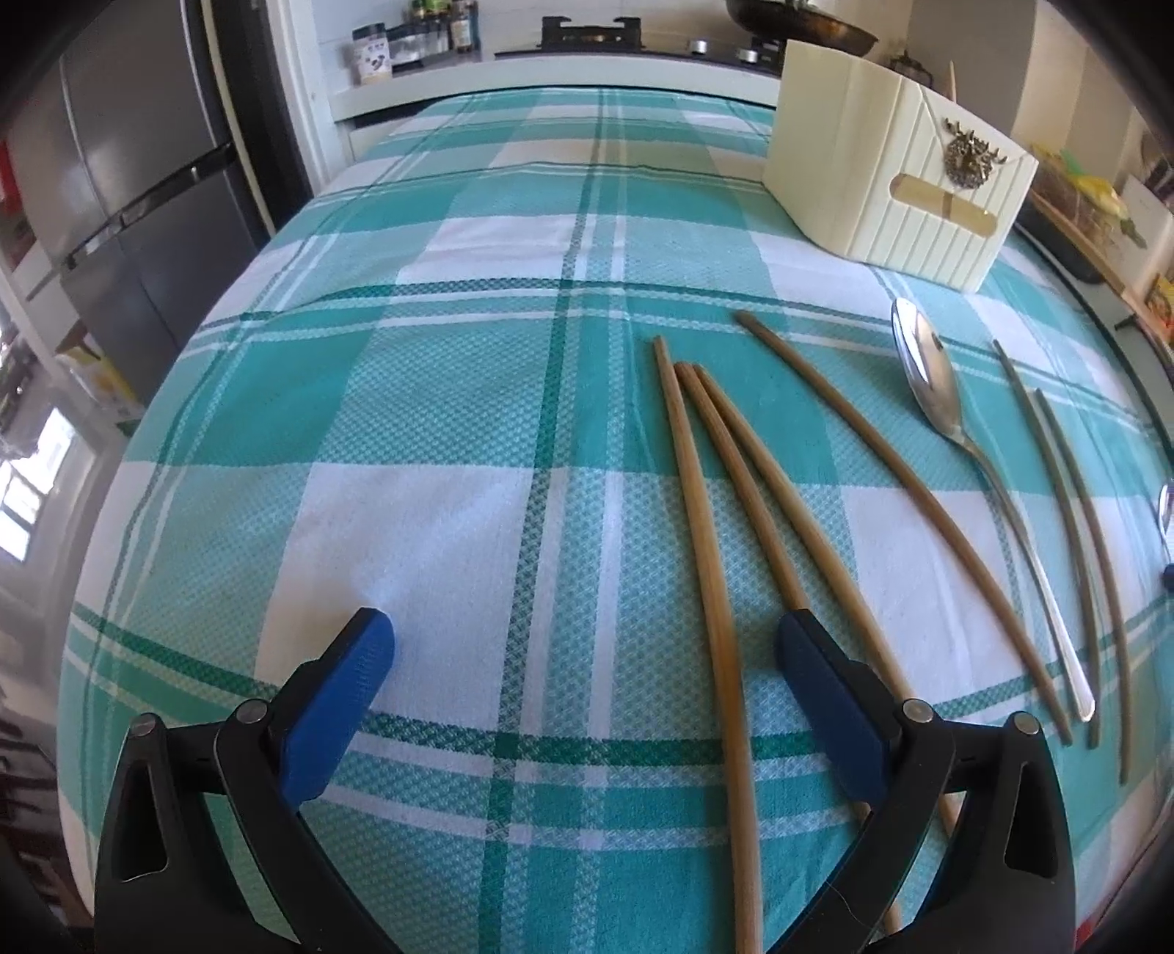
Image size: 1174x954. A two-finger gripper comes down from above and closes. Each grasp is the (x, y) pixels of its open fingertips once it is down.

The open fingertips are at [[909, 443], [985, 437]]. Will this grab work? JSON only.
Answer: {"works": false, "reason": "slips"}

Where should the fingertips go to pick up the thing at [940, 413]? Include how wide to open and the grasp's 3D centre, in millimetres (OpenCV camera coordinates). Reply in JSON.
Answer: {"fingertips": [[872, 365], [960, 384]], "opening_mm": 58, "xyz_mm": [147, -48, 154]}

